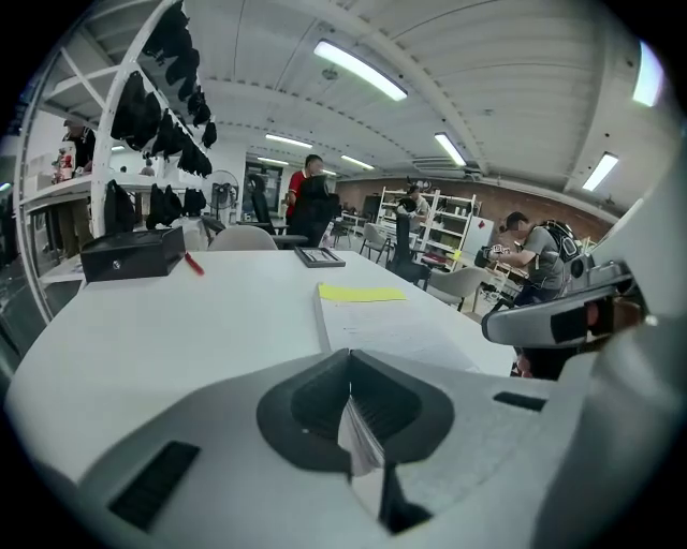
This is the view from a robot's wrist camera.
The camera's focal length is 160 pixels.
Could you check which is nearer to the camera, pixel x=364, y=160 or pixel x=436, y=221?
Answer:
Pixel x=436, y=221.
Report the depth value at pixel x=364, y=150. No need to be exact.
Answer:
3.9 meters.
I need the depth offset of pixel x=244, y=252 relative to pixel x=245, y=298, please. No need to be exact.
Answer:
0.2 meters.
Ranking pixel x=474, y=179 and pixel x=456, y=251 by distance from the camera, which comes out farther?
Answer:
Pixel x=474, y=179.
